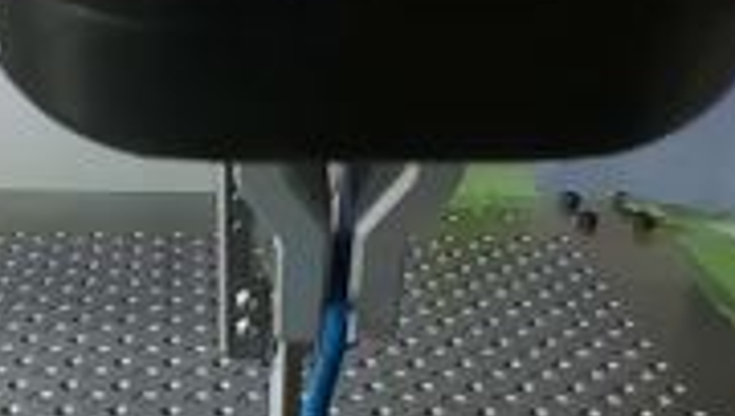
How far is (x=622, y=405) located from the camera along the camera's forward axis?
489mm

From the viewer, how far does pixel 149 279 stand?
572mm

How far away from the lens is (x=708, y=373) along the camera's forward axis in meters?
0.520

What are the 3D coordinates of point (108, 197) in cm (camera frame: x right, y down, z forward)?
(-14.2, -0.6, 66.9)

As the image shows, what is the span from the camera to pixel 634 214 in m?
0.693

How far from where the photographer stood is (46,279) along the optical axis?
1.852 feet

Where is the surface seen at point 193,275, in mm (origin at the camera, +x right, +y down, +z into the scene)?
(-82, 32, 579)

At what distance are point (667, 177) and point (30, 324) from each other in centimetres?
46.8

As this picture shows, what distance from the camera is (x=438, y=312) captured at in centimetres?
56.1

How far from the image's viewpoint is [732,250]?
655 millimetres

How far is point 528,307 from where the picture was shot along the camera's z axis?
57.1 centimetres

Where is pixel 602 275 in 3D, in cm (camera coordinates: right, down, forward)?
(11.2, 3.3, 61.1)

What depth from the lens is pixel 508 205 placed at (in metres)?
0.695
